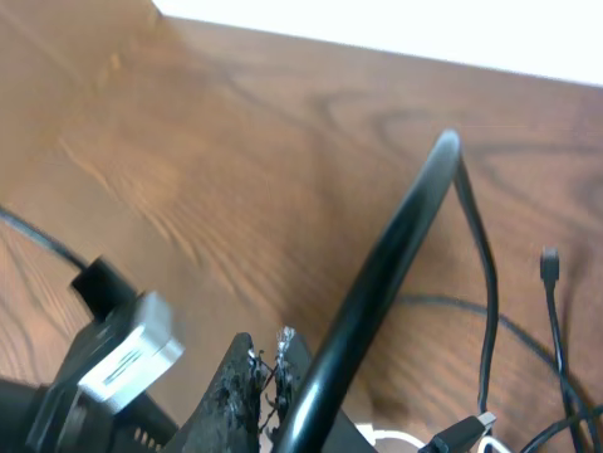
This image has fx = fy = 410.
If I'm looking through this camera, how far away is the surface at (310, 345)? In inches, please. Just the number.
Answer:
15.0
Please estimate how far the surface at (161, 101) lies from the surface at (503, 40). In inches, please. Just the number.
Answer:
19.8
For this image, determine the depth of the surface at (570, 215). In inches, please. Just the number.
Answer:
13.7
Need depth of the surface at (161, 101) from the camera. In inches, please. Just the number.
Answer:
26.3
